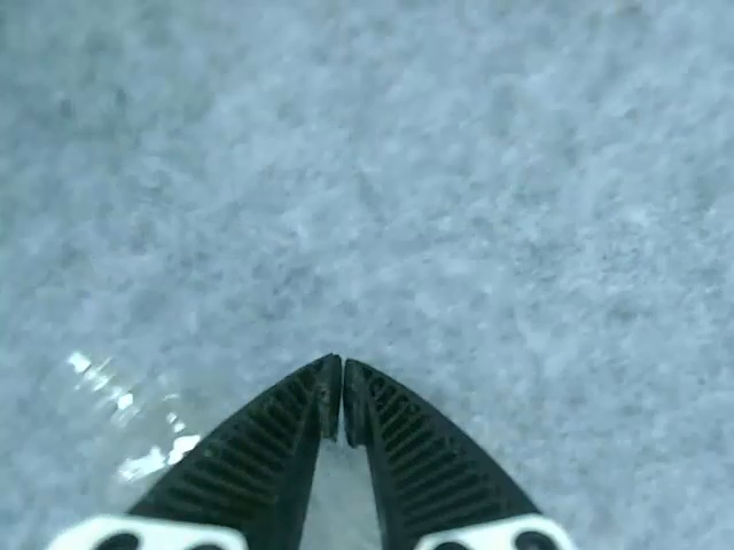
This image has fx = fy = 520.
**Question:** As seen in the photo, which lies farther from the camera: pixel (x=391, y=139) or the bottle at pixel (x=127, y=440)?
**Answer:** The bottle at pixel (x=127, y=440) lies farther out.

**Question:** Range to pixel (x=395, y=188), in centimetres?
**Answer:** It's roughly 12 centimetres from the lens.

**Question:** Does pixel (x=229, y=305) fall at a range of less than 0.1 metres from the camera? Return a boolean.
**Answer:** false

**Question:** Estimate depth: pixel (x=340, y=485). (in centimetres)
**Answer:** 14 centimetres, roughly.

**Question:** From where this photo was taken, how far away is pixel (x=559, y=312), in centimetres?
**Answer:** The depth is 12 centimetres.

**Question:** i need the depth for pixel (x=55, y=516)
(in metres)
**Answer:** Looks like 0.15 metres.

